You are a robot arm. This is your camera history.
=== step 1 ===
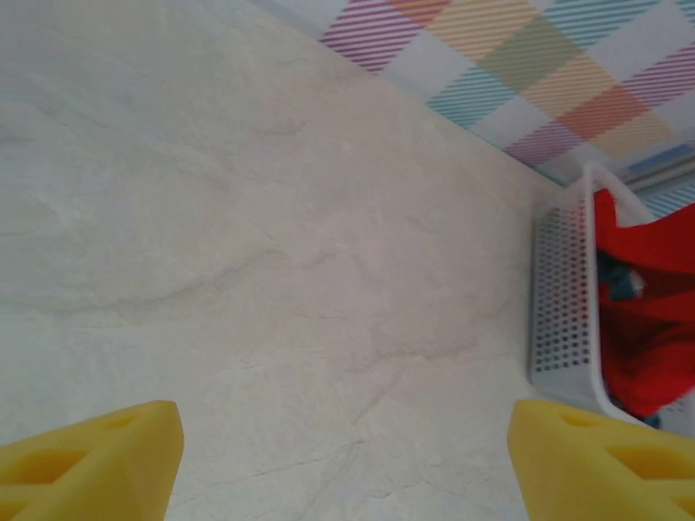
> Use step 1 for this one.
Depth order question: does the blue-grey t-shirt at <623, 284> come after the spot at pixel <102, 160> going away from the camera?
yes
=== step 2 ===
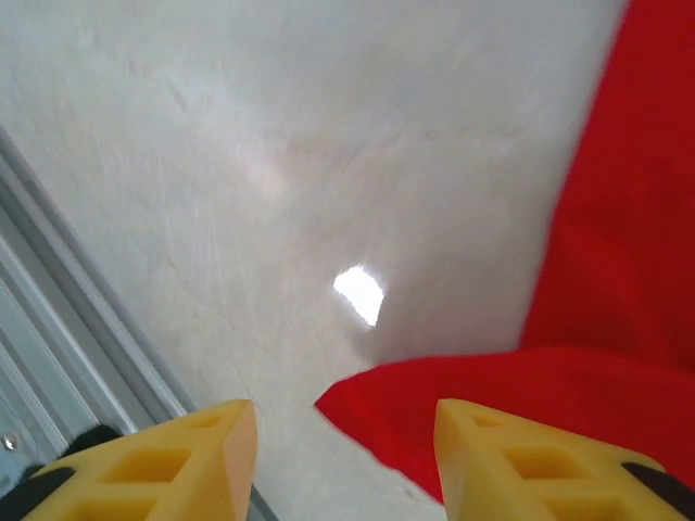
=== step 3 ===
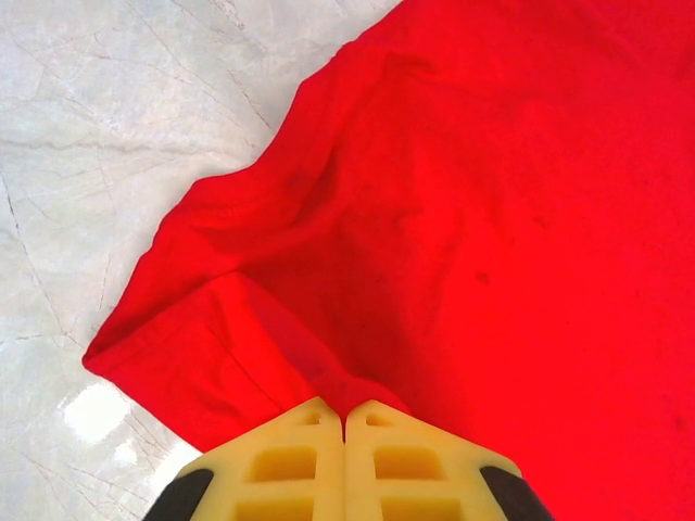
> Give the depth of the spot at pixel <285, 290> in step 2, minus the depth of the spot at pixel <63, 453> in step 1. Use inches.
2.8
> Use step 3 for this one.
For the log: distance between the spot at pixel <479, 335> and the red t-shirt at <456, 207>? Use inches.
3.0
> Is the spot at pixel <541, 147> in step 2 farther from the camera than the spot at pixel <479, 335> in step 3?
no
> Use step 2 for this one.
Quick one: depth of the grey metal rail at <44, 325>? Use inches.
7.7
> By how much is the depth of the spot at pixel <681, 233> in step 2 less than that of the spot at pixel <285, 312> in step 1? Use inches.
10.8
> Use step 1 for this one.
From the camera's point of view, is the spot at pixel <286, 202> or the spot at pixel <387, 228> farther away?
spot at pixel <387, 228>
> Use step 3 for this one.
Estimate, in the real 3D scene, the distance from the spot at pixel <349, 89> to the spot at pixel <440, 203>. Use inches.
3.2
